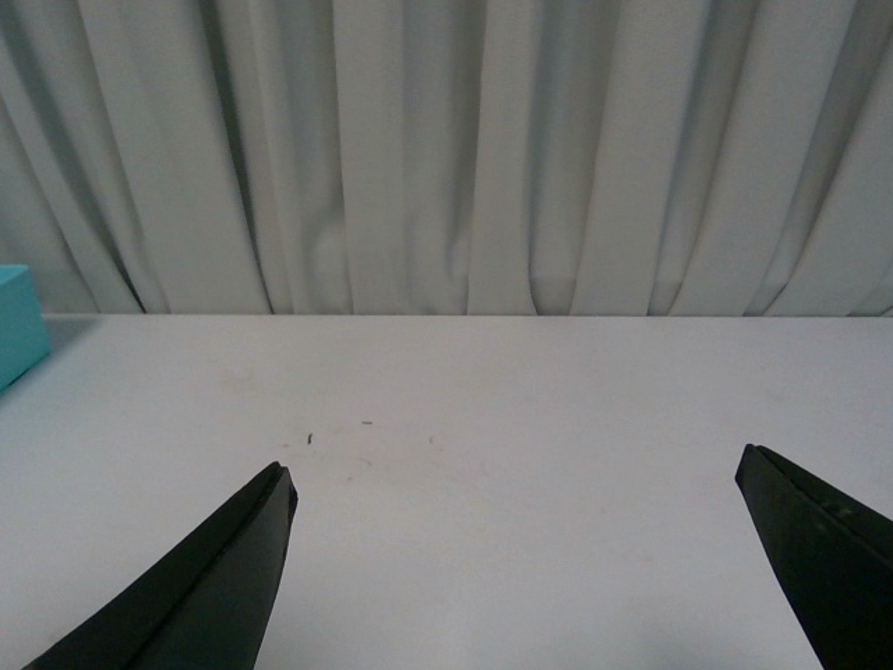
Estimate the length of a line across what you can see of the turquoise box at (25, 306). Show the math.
Real span ≈ 11.2 cm
Edge pixels: (25, 267), (25, 371)
Apparent span = 371 − 267 = 104 px
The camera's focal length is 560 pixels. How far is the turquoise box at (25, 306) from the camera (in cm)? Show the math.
Distance from the camera = focal length × real span ÷ apparent span = 560 × 11.2 ÷ 104 = 60.3 cm
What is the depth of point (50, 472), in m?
0.474
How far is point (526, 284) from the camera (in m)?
0.628
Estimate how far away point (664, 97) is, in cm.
51.1
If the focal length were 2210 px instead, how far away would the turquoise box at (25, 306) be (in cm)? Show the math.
Distance from the camera = focal length × real span ÷ apparent span = 2210 × 11.2 ÷ 104 = 238.0 cm
